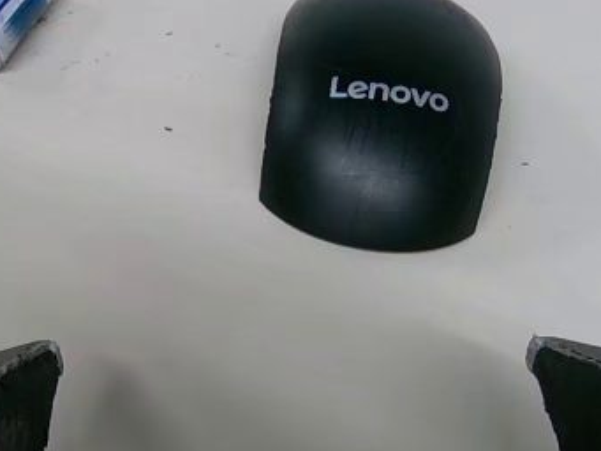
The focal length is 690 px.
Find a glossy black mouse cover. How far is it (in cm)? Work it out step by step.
Location: (379, 113)
Opposite edges: (270, 99), (495, 131)
Size in pixels = √((495 − 270)² + (131 − 99)²) = 227 px
Real size ≈ 5.0 cm
Depth = focal length × real size ÷ size in pixels = 690 × 5.0 ÷ 227 = 15.2 cm
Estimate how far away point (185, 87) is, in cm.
17.5
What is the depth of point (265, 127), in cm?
16.6
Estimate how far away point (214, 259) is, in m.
0.137
